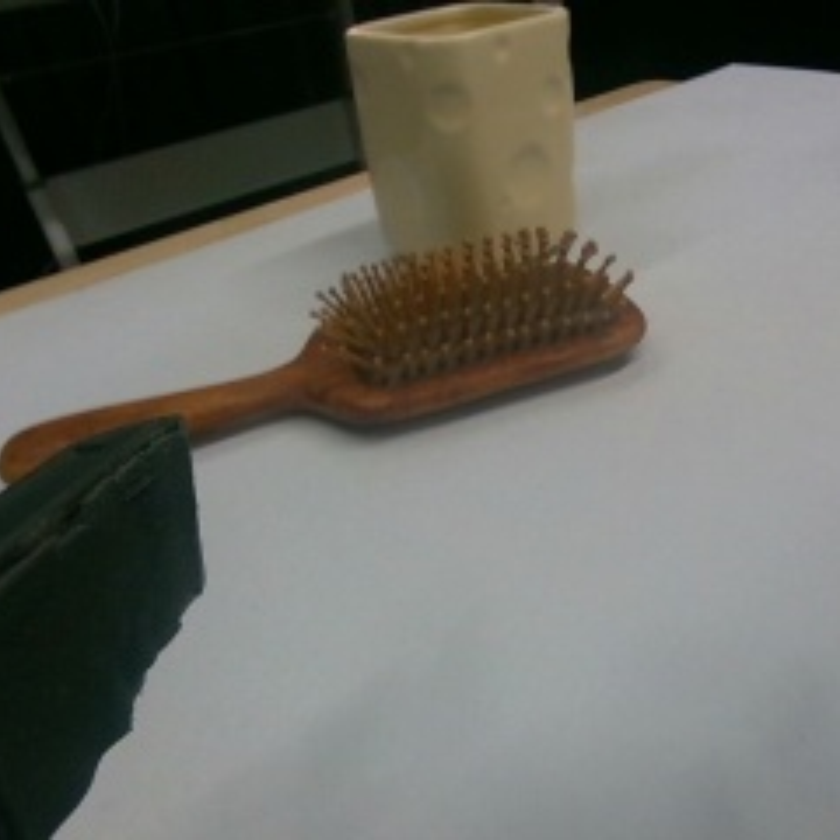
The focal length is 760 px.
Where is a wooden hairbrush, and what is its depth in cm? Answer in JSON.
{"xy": [460, 323], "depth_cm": 28.1}
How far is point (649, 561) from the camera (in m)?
0.216
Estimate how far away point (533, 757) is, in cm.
17.1
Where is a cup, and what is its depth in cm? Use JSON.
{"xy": [460, 71], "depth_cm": 31.2}
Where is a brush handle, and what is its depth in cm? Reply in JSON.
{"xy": [218, 407], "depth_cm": 27.8}
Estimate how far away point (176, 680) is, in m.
0.197
